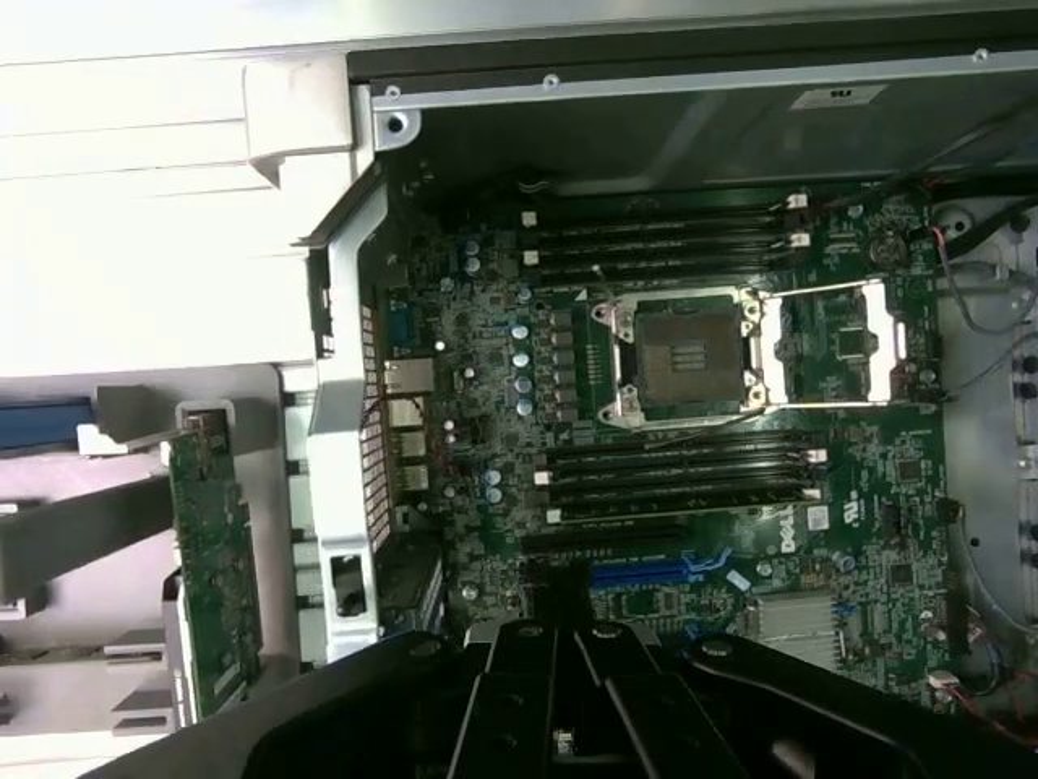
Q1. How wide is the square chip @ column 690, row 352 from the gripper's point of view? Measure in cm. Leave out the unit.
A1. 5.8

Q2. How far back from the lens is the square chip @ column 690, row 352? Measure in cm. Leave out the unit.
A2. 35.0

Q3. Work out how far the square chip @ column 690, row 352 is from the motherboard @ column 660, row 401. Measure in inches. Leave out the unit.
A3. 1.2

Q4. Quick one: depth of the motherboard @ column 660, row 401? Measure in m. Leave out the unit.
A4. 0.350

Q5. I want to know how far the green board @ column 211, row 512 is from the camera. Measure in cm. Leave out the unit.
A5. 31.0

